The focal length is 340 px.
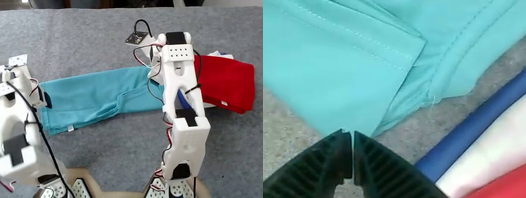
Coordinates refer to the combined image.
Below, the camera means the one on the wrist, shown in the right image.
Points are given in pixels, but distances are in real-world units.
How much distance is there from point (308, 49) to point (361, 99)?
0.125 ft

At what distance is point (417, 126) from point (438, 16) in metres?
0.068

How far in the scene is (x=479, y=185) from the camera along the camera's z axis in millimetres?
181

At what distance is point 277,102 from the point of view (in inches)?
7.60

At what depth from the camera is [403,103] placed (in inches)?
7.30

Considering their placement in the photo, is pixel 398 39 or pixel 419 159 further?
pixel 419 159

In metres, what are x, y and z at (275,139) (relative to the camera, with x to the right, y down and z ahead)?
(-0.072, 0.024, 0.204)

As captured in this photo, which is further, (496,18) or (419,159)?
(419,159)

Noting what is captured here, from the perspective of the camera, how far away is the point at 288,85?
0.596 ft

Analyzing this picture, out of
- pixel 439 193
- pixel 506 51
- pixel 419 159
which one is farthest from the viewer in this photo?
pixel 419 159

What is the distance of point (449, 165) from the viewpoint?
0.625 ft

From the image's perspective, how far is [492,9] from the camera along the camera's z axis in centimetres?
16.1

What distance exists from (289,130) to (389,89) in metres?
0.068

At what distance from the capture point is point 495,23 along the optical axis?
0.164 meters

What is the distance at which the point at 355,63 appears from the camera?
17.7 cm

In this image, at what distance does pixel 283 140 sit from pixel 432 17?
0.373ft

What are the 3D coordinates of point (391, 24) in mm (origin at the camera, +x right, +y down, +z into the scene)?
(-1, -36, 167)

